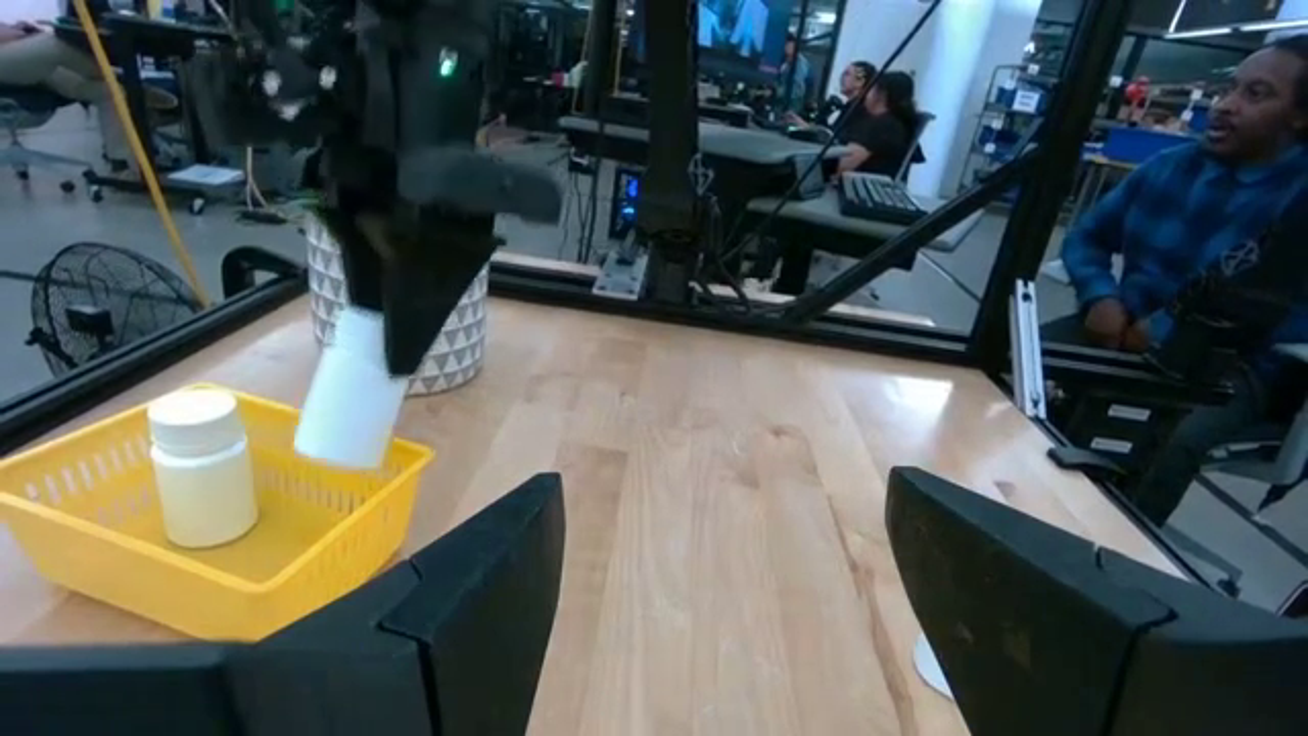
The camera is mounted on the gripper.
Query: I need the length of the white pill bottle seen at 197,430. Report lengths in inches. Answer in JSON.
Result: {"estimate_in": 3.1}
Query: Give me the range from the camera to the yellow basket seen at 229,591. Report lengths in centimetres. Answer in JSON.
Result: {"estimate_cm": 25.4}
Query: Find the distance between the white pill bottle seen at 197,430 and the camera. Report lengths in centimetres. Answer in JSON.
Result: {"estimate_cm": 30.3}
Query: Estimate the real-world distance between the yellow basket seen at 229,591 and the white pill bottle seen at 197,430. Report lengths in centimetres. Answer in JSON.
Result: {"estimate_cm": 9.0}
